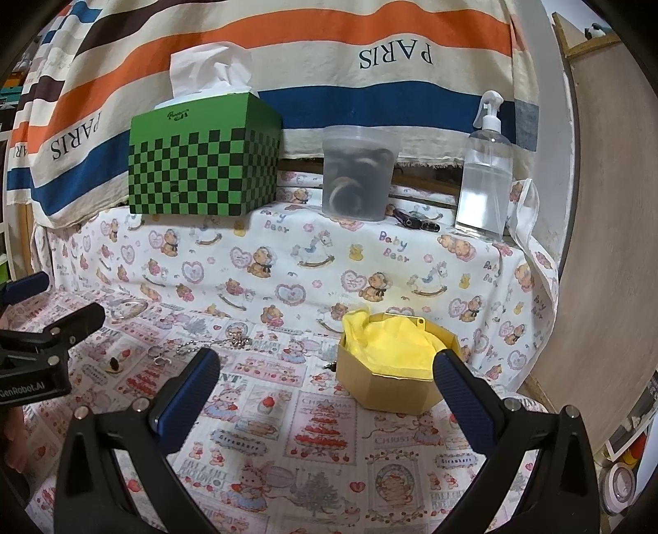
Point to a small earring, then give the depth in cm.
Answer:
(329, 366), 25.8 cm

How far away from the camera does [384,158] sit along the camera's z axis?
0.813ft

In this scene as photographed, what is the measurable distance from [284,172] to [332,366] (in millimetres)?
278

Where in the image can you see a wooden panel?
(596, 247)

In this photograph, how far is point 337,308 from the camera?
297 mm

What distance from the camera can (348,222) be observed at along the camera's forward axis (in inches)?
10.23

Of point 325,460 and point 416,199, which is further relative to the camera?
point 416,199

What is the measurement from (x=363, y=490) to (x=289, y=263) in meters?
0.235

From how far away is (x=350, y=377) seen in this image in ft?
0.704

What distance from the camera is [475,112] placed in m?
0.259

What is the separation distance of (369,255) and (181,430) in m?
0.238

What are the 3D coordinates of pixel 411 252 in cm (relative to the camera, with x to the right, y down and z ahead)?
(8.9, -2.7, 25.6)

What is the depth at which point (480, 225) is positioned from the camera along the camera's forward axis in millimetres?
289

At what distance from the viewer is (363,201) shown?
0.269m

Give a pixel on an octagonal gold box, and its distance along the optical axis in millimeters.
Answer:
(391, 384), 184 millimeters

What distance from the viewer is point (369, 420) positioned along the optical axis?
18.9cm

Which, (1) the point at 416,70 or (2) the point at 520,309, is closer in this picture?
(1) the point at 416,70

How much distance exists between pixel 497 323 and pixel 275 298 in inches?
10.89

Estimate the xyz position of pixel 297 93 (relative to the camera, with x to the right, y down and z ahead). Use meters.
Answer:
(-0.042, -0.261, 0.287)

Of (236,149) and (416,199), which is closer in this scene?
(236,149)
